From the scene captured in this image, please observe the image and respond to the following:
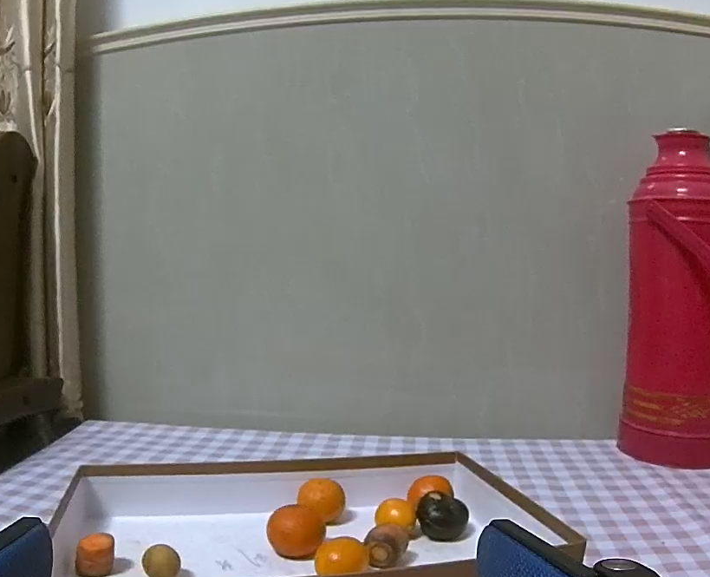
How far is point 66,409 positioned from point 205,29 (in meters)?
0.563

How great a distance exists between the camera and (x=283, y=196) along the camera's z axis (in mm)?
835

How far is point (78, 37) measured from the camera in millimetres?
867

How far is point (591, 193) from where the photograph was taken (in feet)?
2.595

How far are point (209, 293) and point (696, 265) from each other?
23.72 inches

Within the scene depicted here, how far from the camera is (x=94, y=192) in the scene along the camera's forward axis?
2.836ft

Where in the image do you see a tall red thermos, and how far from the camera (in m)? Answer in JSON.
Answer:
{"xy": [688, 307], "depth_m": 0.631}

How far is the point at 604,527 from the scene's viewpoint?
48.8 centimetres

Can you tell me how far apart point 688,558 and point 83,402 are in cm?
79.8

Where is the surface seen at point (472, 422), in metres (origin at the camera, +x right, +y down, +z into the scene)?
(0.153, 0.169, 0.812)

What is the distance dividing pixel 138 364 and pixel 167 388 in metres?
0.054

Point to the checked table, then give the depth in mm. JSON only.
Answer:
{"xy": [658, 524], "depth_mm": 484}

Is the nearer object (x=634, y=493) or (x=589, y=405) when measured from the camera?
(x=634, y=493)

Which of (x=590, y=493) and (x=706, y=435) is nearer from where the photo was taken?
(x=590, y=493)

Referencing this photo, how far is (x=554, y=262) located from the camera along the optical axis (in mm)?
798

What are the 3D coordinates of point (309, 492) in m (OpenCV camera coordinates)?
(-0.035, 0.160, 0.493)

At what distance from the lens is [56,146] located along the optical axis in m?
0.805

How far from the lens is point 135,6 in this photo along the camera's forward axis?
877 millimetres

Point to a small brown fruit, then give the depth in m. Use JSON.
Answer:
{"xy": [161, 563], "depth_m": 0.372}

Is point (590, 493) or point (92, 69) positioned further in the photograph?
point (92, 69)

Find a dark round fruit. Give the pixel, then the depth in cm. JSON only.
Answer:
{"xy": [443, 515], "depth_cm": 46.6}
